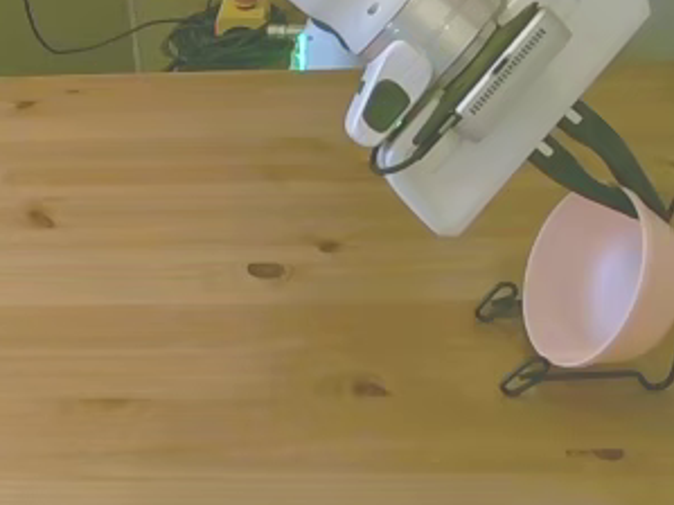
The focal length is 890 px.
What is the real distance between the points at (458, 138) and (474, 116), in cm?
1.7
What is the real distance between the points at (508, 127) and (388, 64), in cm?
8.8
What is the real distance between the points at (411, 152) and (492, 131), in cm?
5.2
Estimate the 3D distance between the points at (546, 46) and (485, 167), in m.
0.09
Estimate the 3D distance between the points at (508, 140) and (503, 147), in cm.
0.5
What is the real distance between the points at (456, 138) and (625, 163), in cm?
10.8
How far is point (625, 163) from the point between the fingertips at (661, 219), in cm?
4.8
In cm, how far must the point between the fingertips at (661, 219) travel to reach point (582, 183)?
6.0
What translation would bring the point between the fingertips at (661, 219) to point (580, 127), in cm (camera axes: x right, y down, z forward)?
-5.7, -6.0, -1.2
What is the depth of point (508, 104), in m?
0.56
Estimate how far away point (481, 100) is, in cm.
56.6
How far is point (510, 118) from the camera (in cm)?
56.3
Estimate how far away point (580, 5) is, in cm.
55.5
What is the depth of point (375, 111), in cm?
55.5
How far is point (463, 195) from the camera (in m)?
0.57
